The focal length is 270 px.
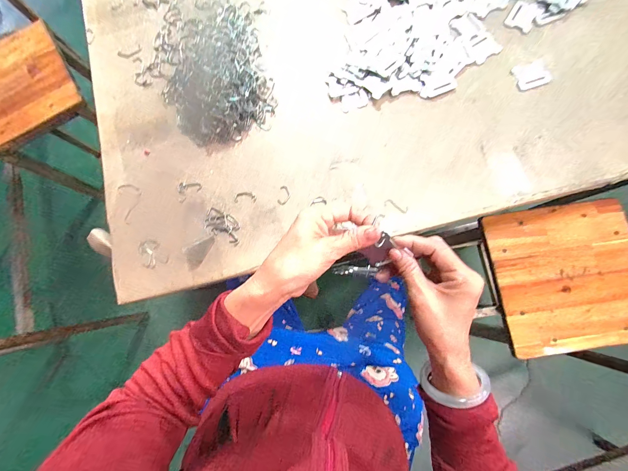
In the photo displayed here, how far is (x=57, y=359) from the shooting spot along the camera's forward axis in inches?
46.00

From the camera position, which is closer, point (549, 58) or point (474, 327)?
point (549, 58)

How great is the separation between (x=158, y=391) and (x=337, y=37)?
58.9 cm

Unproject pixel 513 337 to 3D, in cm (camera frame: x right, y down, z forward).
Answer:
(39.8, 20.5, 54.1)

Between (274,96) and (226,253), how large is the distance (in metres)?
0.284

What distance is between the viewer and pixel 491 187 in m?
0.426

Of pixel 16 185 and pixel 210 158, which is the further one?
pixel 16 185

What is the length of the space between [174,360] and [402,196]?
0.376 metres

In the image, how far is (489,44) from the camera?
469 millimetres

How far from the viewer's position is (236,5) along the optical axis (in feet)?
1.658

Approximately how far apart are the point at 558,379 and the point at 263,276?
1.569 m

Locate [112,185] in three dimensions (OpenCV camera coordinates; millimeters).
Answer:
(-335, -84, 449)

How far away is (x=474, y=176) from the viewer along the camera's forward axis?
43.2 centimetres

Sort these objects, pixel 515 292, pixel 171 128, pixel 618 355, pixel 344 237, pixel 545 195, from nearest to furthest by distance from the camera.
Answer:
pixel 344 237 → pixel 545 195 → pixel 171 128 → pixel 515 292 → pixel 618 355

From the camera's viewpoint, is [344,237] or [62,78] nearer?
[344,237]

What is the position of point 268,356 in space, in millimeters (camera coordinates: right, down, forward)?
(-80, 210, 469)

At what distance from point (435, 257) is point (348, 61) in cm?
39.5

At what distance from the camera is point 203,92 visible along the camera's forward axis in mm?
420

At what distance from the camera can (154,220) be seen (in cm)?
44.1

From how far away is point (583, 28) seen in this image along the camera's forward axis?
0.462 metres

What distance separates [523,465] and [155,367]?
4.743 ft

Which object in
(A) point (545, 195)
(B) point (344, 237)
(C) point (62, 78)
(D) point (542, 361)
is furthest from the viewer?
(D) point (542, 361)

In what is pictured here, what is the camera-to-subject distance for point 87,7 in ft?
1.683
